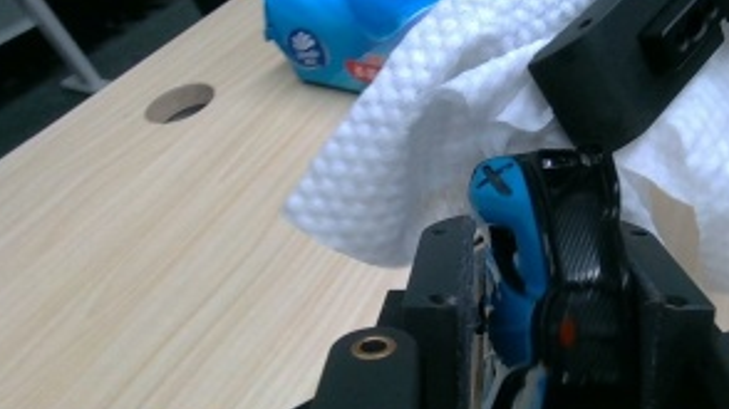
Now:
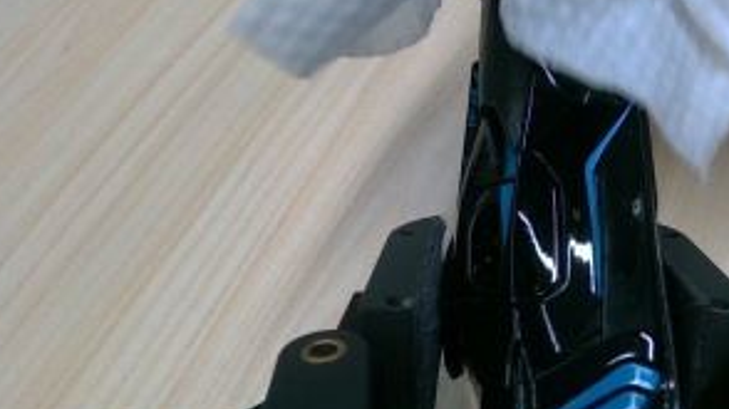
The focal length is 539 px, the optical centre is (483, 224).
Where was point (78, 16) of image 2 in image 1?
[105, 281]
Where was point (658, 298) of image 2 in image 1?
on the gripper
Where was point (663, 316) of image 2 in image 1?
on the gripper
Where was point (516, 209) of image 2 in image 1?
moved
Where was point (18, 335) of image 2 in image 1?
out of view
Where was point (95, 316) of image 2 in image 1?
out of view
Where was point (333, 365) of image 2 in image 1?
on the gripper
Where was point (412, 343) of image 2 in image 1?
on the gripper
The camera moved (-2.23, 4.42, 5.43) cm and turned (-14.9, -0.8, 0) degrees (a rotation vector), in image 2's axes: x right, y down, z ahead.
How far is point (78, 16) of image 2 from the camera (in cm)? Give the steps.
Same point in image 1: (105, 281)
Lens distortion: small
Without the rotation = (105, 281) rotated by (14.9, 0.8, 0) degrees = (114, 140)
Parallax in y = 140 − 16 = 124 px
Pixels from centre = 140 − 224 = -84 px
Depth = (focal length × move down − pixels from centre × move ahead) ÷ parallax = (539 × 4.42 − (-84) × 5.43) ÷ 124 = (2382.38 − (-456.12)) ÷ 124 = 2838.5 ÷ 124 = 22.9 cm
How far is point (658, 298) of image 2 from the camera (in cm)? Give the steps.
Same point in image 1: it moves with the camera, so can't triangulate
Depth by eye ≈ 7.2 cm
